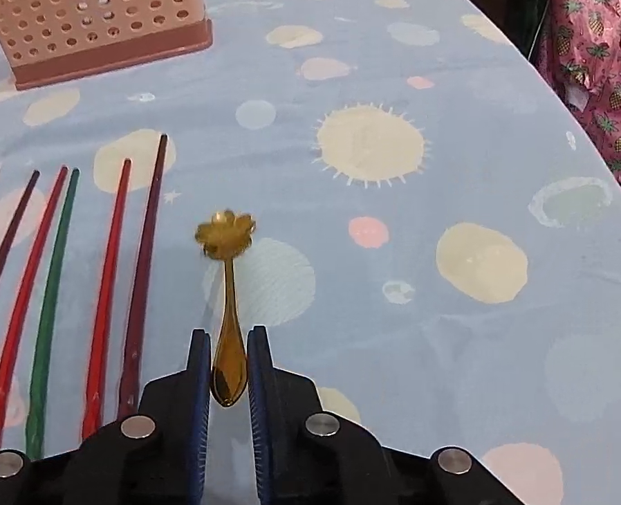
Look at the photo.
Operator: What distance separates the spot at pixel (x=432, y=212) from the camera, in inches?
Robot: 8.3 in.
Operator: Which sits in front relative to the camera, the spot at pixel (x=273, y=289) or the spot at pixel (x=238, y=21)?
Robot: The spot at pixel (x=273, y=289).
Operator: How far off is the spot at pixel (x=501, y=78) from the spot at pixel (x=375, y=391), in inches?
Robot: 10.2 in.
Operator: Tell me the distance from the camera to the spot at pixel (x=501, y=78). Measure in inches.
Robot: 11.4 in.
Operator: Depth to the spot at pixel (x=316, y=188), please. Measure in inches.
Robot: 8.6 in.
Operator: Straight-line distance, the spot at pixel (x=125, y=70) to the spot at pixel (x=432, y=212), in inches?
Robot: 10.1 in.
